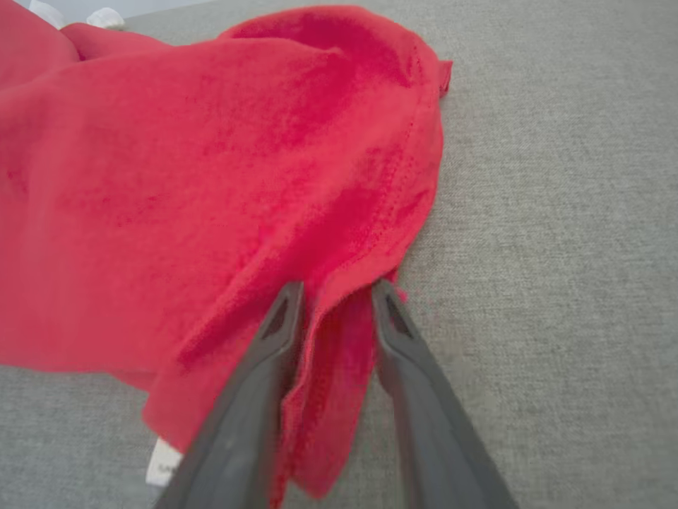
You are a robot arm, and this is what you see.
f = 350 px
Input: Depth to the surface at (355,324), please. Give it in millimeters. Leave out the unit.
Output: 112
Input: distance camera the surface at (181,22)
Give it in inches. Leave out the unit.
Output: 11.6
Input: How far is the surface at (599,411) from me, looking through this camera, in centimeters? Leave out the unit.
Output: 9.3
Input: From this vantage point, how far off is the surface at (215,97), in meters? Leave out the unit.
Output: 0.150
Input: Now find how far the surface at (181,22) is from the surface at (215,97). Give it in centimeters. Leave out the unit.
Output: 20.6
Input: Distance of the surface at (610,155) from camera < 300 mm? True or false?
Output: true
